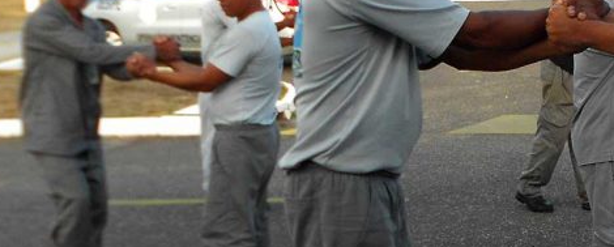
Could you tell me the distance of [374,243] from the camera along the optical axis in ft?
9.28

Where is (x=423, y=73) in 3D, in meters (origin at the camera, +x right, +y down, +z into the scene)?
(1.61, -0.68, 14.82)

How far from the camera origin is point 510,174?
7.96 m

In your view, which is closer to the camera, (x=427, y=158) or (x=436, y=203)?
(x=436, y=203)

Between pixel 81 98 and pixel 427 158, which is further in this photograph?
pixel 427 158

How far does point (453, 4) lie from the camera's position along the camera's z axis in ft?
8.89

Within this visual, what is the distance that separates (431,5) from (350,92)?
0.31 metres

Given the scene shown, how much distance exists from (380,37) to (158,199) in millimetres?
5065

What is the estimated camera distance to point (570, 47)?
2.91 meters

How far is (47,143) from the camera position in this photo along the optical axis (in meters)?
4.93

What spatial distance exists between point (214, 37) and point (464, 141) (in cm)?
475

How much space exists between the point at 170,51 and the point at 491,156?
444cm

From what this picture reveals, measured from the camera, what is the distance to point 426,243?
613cm

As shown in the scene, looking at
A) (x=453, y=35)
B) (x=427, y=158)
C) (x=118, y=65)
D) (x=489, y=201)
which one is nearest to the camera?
(x=453, y=35)

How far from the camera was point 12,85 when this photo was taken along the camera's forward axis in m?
14.4

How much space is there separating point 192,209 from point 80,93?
238cm

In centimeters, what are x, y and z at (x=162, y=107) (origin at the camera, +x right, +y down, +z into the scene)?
(-157, -18, 1230)

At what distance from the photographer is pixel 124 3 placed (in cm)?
1603

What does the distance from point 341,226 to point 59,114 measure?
8.02 ft

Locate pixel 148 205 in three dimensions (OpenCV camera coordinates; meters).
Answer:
(-1.04, 0.54, 7.44)

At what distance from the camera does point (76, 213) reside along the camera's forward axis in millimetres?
4959

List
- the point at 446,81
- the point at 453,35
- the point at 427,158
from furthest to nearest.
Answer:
the point at 446,81
the point at 427,158
the point at 453,35
